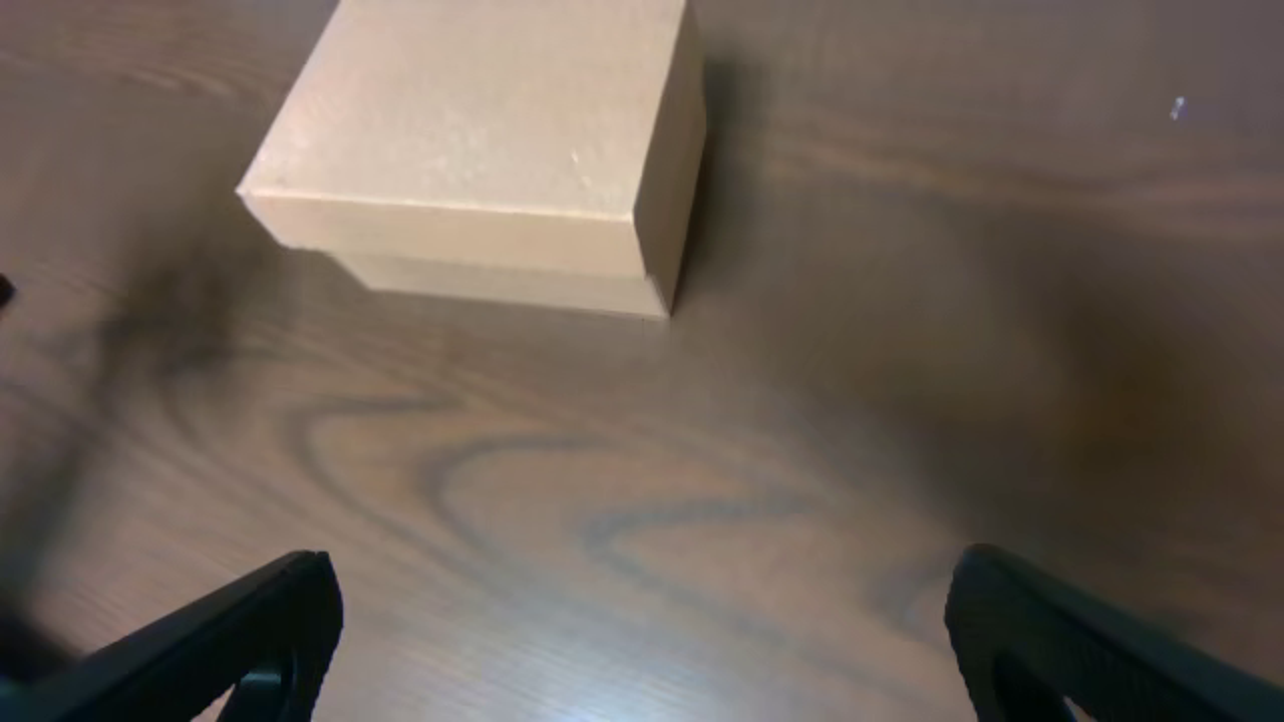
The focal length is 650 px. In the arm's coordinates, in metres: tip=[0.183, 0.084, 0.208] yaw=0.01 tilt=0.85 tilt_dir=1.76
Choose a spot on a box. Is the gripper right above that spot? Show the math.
Box: at (478, 157)
Going straight down, the gripper lands at: (735, 622)
Error right in the image ≈ -0.094 m
Error up in the image ≈ 0.187 m
Image right, in the arm's axes = (cos(yaw), sin(yaw)) = (cos(0.01), sin(0.01)) = (1.000, 0.010)
Image up, in the arm's axes = (-sin(yaw), cos(yaw)) = (-0.010, 1.000)
Move = error right · image right + error up · image up = -0.094 · (1.000, 0.010) + 0.187 · (-0.010, 1.000) = (-0.096, 0.186) m
New position = tip + move = (0.183, 0.084) + (-0.096, 0.186) = (0.087, 0.270) m
Length of the move = √((-0.096)² + 0.186²) = 0.209 m
Lined up (within 0.02 m)? 0.209 ≥ 0.02, so no
